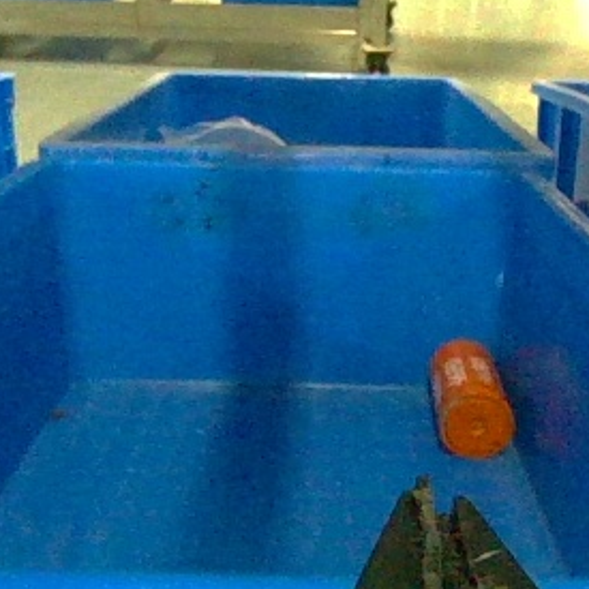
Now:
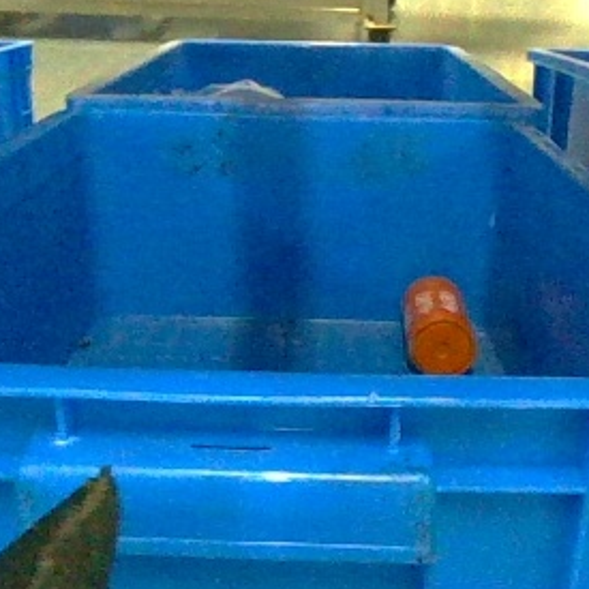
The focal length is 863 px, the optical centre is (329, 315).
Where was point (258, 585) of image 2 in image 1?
out of view
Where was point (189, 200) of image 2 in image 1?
[172, 256]
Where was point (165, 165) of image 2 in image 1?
[146, 220]
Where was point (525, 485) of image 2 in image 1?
out of view
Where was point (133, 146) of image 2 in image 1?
[111, 199]
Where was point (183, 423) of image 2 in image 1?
out of view
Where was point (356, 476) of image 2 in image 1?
out of view
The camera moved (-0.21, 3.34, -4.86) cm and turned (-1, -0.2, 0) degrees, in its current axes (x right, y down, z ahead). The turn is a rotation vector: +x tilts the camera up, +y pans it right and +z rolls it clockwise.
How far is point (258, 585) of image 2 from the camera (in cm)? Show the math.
Same point in image 1: out of view, so can't triangulate
Depth by eye ≈ 24.1 cm
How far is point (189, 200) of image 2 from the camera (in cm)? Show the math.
Same point in image 1: (172, 256)
Lens distortion: small
With the camera's turn undone = (172, 256) rotated by (1, 0.2, 0) degrees = (175, 241)
Shift in y = 241 - 200 = 41 px
Pixels from centre = 241 - 315 = -74 px
Depth = (focal length · move down - pixels from centre · move ahead) / shift = (863 · 3.34 - (-74) · (-4.86)) / 41 = (2882.42 - 359.64) / 41 = 2522.78 / 41 = 61.5 cm
